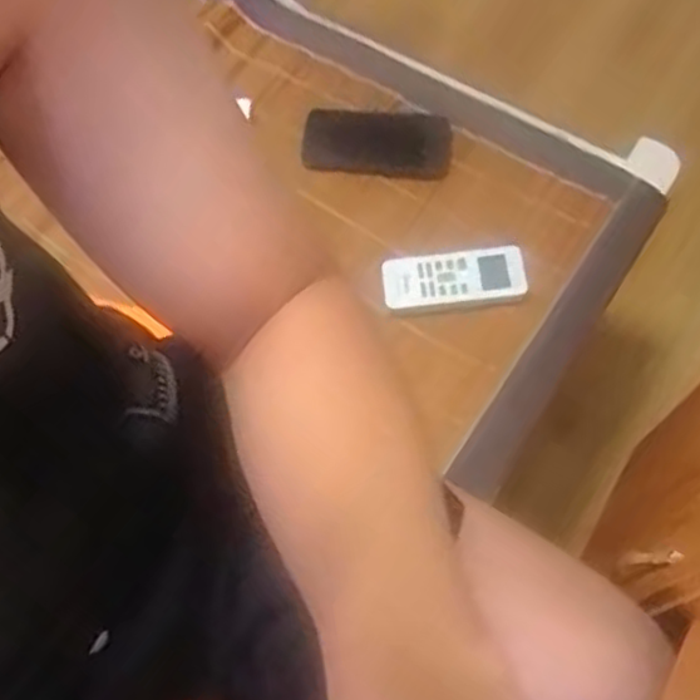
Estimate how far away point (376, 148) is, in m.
0.842
